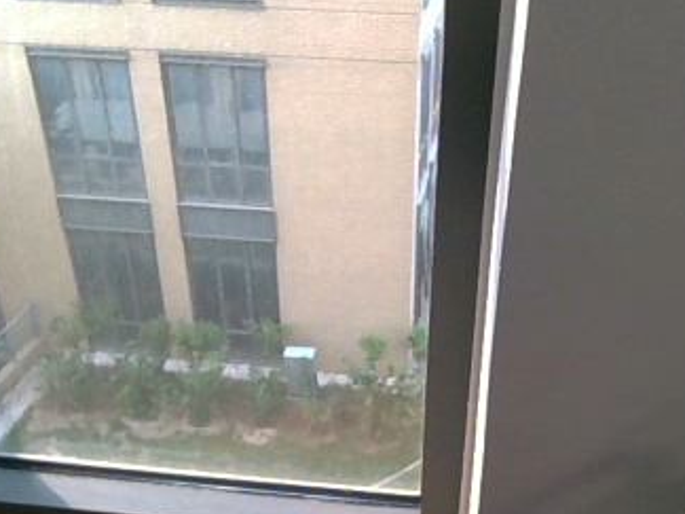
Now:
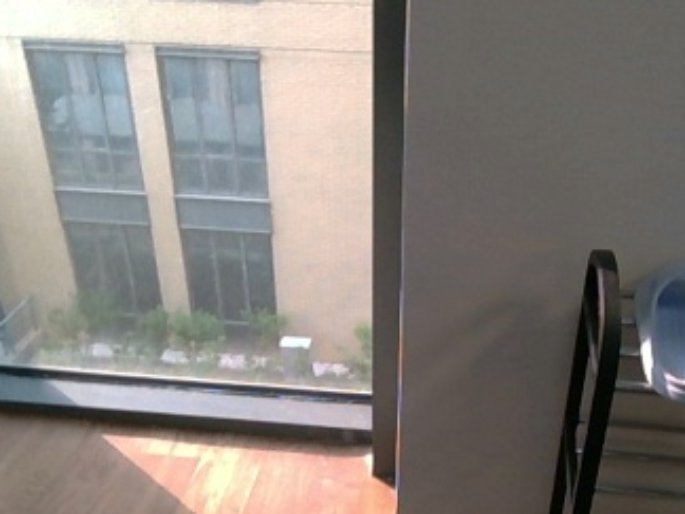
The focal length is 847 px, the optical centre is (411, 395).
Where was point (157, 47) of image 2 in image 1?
[161, 54]
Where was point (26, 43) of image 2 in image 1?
[29, 49]
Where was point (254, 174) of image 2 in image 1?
[259, 182]
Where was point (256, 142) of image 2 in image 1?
[261, 150]
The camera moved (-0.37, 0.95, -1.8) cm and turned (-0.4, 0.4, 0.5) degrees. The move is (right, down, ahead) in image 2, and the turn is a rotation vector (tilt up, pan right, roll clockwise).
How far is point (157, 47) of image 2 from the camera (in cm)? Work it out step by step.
In image 1: (161, 54)
Lens distortion: small
Corrected for the turn = (161, 54) rotated by (0.4, -0.4, -0.5) degrees = (151, 49)
Disparity in x = 151 − 157 = -6 px, too small to triangulate
Depth by eye ≈ 121.7 cm
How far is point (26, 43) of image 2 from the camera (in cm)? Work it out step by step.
In image 1: (29, 49)
Lens distortion: small
Corrected for the turn = (29, 49) rotated by (0.4, -0.4, -0.5) degrees = (18, 44)
Disparity in x = 18 − 26 = -8 px, too small to triangulate
Depth by eye ≈ 125.3 cm
